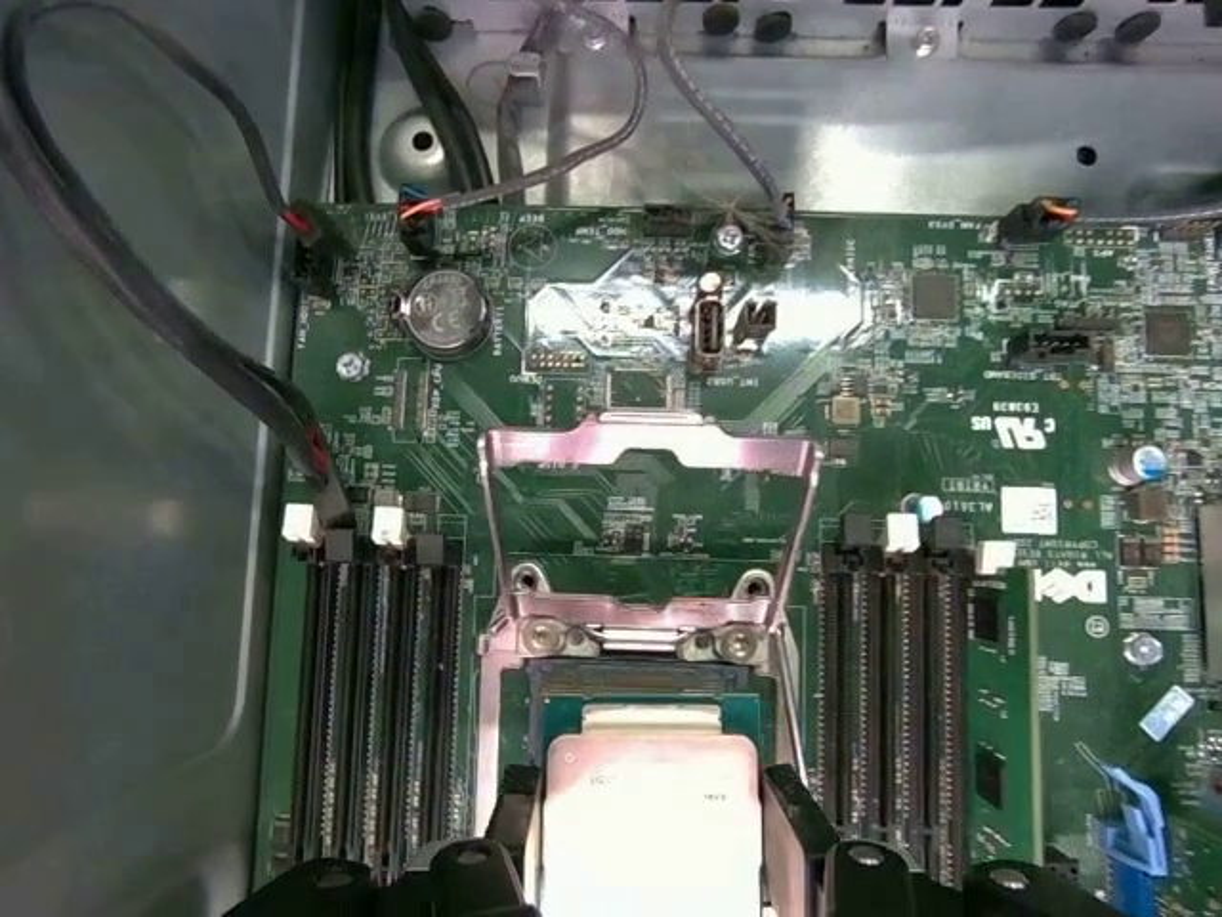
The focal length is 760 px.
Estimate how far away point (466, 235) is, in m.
0.196
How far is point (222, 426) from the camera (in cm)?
16.7
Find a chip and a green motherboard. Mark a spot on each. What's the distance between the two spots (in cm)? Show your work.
Chip: at (1169, 325), depth ≈ 18.8 cm
Green motherboard: at (978, 383), depth ≈ 18.7 cm
Gap across the image ≈ 5.1 cm
Depth gap = 18.8 - 18.7 = 0.1 cm
Total distance = √(gap across the image² + depth gap²) = √(5.1² + 0.1²) = 5.1 cm
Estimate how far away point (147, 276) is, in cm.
11.3
